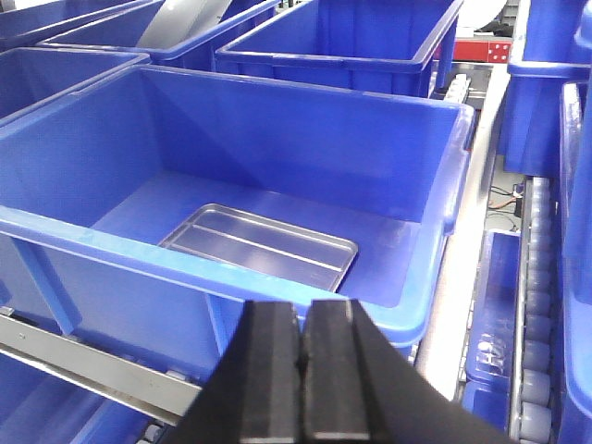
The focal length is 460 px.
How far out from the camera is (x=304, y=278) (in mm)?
532

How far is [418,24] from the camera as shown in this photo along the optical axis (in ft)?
3.421

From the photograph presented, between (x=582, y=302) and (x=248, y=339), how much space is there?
28.2 cm

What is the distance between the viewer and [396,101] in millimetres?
536

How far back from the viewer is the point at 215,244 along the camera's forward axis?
58.7cm

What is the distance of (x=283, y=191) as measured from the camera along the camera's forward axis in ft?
2.235

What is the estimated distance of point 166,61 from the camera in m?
0.726

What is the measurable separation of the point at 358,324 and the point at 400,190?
0.500m

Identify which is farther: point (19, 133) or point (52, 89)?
point (52, 89)

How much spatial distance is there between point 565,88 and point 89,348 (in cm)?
63.0

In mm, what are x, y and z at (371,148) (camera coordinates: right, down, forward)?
(96, -74, 578)

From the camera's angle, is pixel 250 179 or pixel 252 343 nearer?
pixel 252 343

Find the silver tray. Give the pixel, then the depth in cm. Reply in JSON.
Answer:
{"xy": [264, 244], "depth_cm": 58.7}

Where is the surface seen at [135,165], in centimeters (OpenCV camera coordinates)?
(-24.3, -6.3, 69.4)

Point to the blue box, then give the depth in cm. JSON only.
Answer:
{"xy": [278, 139], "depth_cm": 62.3}

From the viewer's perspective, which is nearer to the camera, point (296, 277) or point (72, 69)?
point (296, 277)

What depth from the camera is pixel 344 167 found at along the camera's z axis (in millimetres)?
611

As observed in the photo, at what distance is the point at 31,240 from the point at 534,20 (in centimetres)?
83.7

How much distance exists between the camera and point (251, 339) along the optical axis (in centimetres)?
9.8
